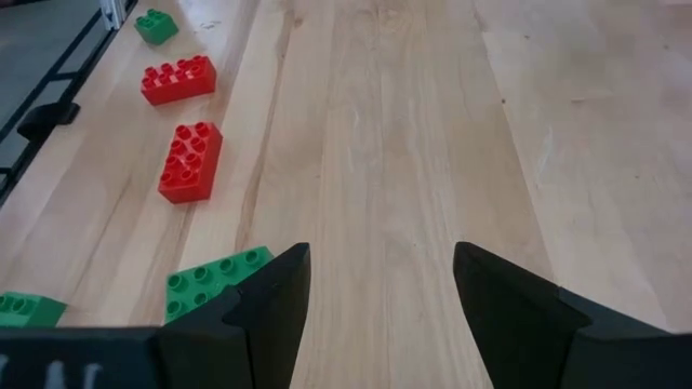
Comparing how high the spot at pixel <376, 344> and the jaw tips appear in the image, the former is lower.
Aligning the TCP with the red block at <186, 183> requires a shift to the left.
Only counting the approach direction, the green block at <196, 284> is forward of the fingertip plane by 76 mm.
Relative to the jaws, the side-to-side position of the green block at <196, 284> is 98 mm left.
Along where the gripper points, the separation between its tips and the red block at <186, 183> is 141 mm.
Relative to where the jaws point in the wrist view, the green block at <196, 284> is 64 mm down.
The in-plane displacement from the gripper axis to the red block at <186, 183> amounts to 125 mm left and 23 mm down.
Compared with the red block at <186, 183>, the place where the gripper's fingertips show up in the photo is lower.
